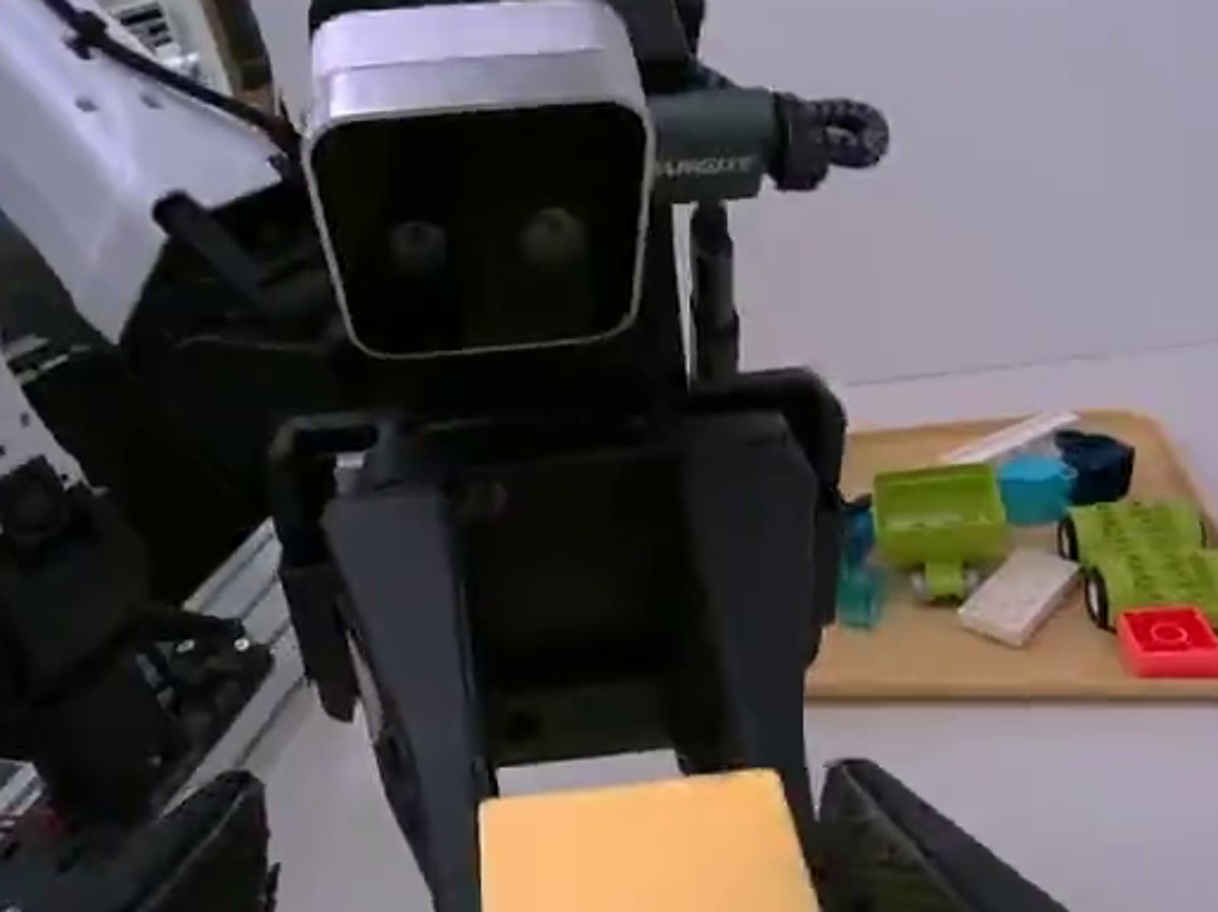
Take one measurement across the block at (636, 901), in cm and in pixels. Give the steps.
Real span ≈ 3.1 cm
Edges: (482, 901), (816, 901)
Span in the image = 816 - 482 = 334 px
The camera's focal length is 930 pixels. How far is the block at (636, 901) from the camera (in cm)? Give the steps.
Distance = focal length · real span / span in the image = 930 · 3.1 / 334 = 8.6 cm
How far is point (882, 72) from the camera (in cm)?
65.5
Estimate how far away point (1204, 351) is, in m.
0.673
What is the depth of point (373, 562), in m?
0.133
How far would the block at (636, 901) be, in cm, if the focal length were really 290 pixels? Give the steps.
Distance = focal length · real span / span in the image = 290 · 3.1 / 334 = 2.7 cm
